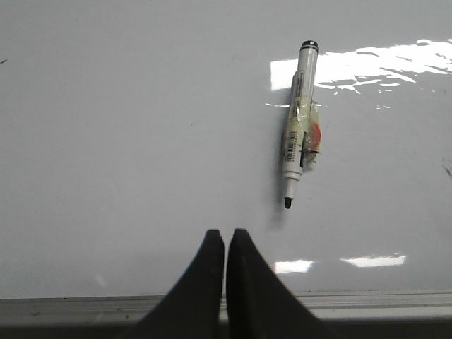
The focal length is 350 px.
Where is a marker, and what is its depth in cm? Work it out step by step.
Location: (297, 128)
Edges: (286, 207), (311, 40)
Span in the image = sqrt((311 - 286)**2 + (207 - 40)**2) = 169 px
Actual span ~ 13.4 cm
Distance = focal length * actual span / span in the image = 350 * 13.4 / 169 = 27.8 cm
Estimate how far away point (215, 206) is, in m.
0.267
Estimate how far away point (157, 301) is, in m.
0.246
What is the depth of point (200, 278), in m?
0.082
